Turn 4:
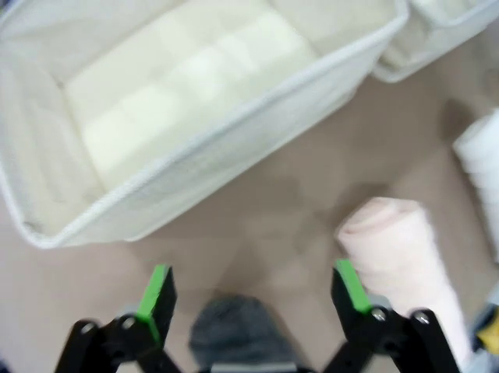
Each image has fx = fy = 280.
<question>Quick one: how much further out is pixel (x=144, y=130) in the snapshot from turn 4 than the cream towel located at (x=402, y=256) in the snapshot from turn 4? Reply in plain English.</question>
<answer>Roughly 7.0 cm farther from the camera.</answer>
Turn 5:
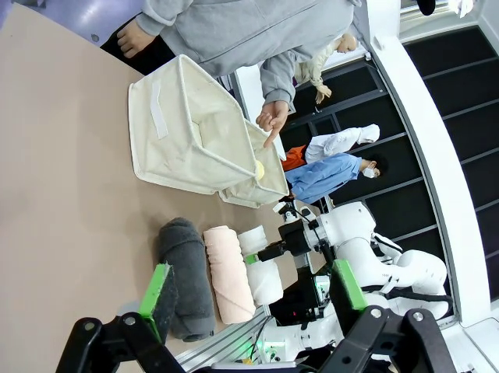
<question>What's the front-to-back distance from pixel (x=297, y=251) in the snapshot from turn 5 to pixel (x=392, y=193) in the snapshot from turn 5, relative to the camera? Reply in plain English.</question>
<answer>302.2 cm farther.</answer>
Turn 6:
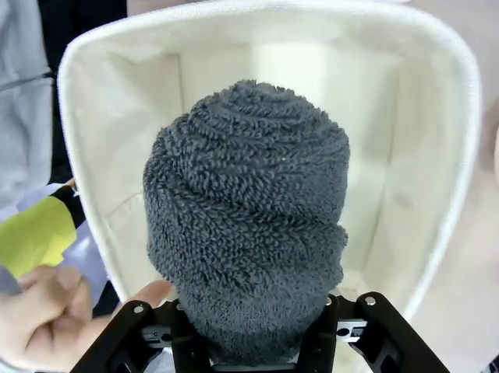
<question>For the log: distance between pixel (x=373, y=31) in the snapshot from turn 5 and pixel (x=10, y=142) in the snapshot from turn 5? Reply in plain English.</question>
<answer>Approximately 433.4 cm.</answer>
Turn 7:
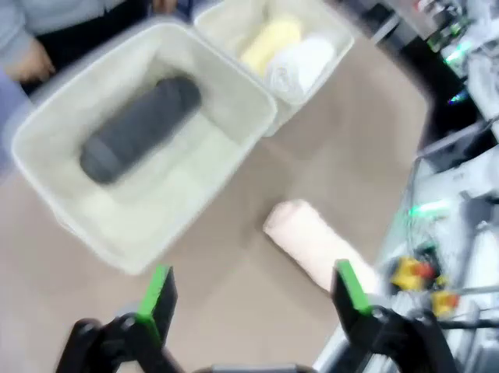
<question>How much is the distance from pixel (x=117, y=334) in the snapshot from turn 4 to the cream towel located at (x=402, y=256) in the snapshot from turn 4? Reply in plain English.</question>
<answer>Somewhere around 20.8 cm.</answer>
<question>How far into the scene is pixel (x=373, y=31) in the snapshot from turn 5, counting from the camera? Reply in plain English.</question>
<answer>About 334.5 cm.</answer>
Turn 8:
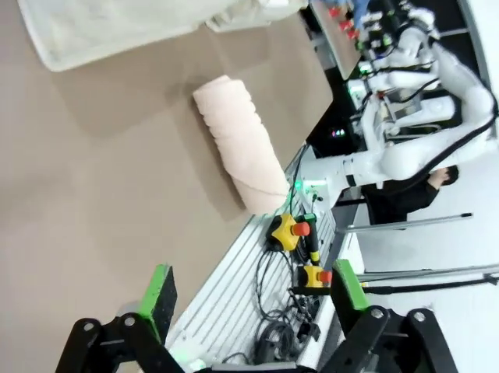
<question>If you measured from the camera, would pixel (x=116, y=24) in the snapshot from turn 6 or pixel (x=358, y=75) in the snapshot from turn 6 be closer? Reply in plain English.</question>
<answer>Pixel (x=116, y=24) in the snapshot from turn 6, it seems.</answer>
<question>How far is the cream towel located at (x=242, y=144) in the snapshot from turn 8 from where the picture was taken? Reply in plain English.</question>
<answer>39.2 cm or so.</answer>
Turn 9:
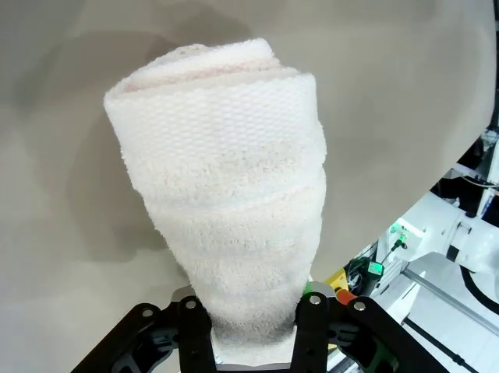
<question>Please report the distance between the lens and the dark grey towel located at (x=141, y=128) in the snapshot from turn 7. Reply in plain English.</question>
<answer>About 35.7 cm from the camera.</answer>
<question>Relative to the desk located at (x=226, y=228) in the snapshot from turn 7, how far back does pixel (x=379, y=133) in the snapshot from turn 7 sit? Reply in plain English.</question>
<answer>Roughly 18.7 cm farther from the camera.</answer>
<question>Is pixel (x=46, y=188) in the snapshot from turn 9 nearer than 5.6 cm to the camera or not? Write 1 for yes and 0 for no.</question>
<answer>0</answer>
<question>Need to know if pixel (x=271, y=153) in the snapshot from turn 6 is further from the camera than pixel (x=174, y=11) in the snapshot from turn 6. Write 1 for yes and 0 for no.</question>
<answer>0</answer>
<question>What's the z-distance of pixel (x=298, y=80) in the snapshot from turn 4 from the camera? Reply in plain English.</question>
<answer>About 13.6 cm.</answer>
